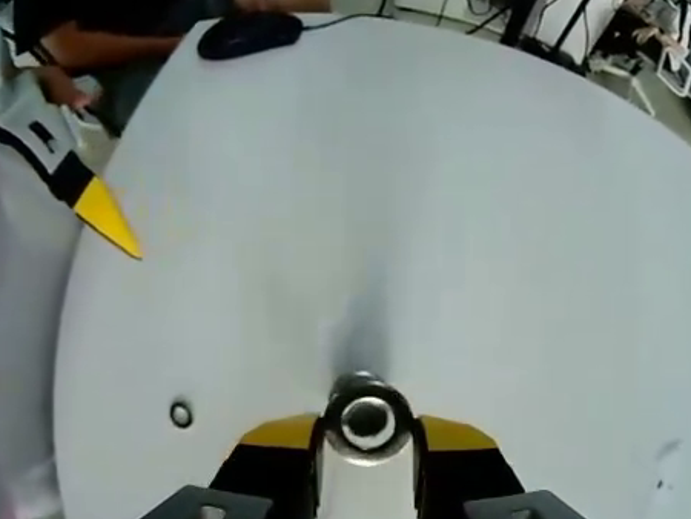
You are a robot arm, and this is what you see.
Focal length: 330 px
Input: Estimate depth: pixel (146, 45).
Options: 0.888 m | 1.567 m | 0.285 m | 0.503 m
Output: 0.503 m
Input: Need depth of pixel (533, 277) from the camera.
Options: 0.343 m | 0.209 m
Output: 0.209 m
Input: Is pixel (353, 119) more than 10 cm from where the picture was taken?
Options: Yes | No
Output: Yes
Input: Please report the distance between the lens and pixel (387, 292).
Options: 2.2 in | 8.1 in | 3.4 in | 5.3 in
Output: 8.1 in
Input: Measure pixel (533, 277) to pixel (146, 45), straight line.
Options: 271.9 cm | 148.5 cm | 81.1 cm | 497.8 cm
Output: 81.1 cm
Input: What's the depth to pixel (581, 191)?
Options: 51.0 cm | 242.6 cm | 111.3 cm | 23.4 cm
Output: 23.4 cm
